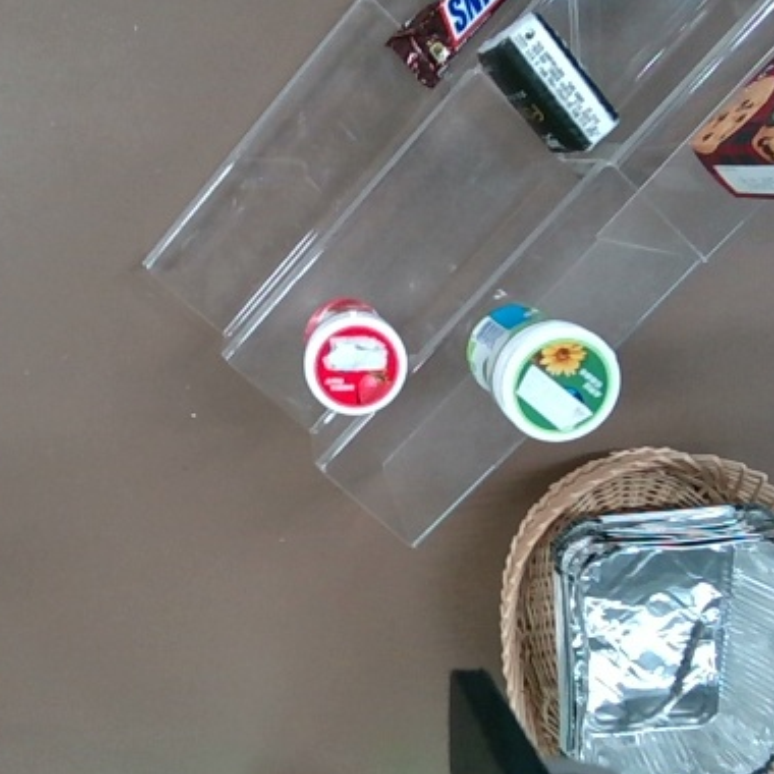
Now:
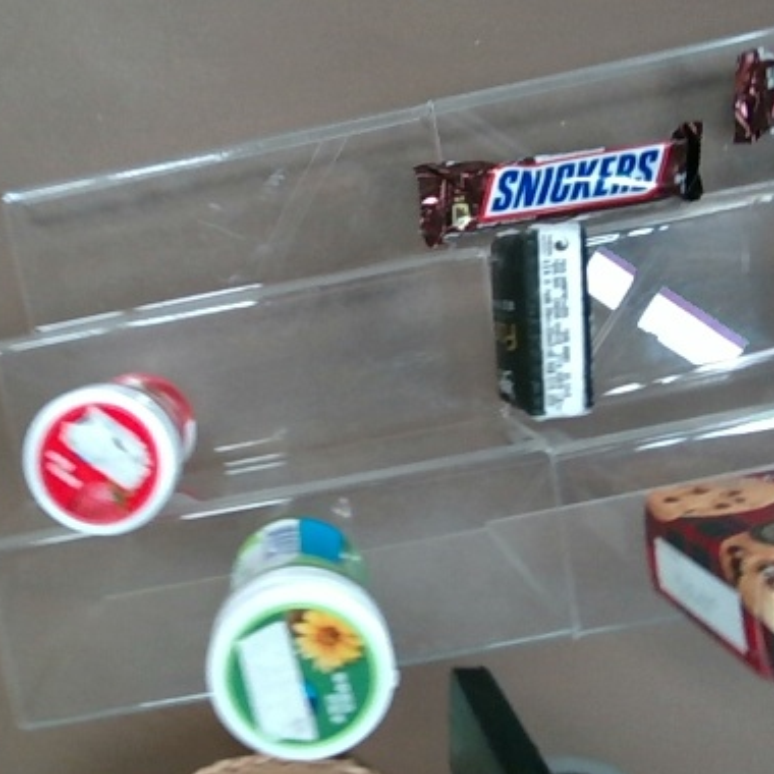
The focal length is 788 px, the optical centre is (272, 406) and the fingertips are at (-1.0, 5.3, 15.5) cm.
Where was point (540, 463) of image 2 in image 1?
[609, 174]
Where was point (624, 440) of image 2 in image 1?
[655, 118]
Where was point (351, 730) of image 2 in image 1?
[608, 395]
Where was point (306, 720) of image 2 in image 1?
[581, 406]
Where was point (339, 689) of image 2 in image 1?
[587, 378]
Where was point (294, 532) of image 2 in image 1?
[492, 324]
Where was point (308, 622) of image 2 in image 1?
[546, 355]
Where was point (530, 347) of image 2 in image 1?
[553, 110]
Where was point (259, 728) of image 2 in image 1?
[559, 428]
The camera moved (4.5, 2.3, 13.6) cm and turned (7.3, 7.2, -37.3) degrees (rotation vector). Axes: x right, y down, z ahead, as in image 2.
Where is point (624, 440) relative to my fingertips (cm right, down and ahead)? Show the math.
Match in image 1: (655, 118)
Lens distortion: small, but the parallax is too slight for a reliable depth
Estimated depth ~ 30.0 cm
Right of the camera = (x - centre x) * depth / focal length = (624 - 272) * 30.0 / 788 = 13.4 cm
Down from the camera = (y - centre y) * depth / focal length = (440 - 406) * 30.0 / 788 = 1.3 cm
From the fingertips = (right, down, depth) - fingertips = (13.4, 1.3, 30.0) - (-1.0, 5.3, 15.5) = (14.4, -4.0, 14.5) cm
Between the fingers? no
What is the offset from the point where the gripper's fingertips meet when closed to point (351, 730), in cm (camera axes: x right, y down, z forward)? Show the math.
Match in image 1: (608, 395)
Lens distortion: small
With the camera's turn undone = (608, 395) rotated by (-7.3, -7.2, 37.3) degrees = (418, 659)
Disparity in y = 659 - 730 = -71 px
Pixels from centre = 659 - 406 = 253 px
Depth = (focal length * move down - pixels from centre * move ahead) / disparity = (788 * 2.3 - 253 * 13.6) / (-71) = (1812.4 - 3440.8) / (-71) = -1628.4 / (-71) = 22.9 cm
Right of the camera = (x - centre x) * depth / focal length = (351 - 272) * 22.9 / 788 = 2.3 cm
Down from the camera = (y - centre y) * depth / focal length = (730 - 406) * 22.9 / 788 = 9.4 cm
From the fingertips = (right, down, depth) - fingertips = (2.3, 9.4, 22.9) - (-1.0, 5.3, 15.5) = (3.3, 4.1, 7.4) cm
Between the fingers? no
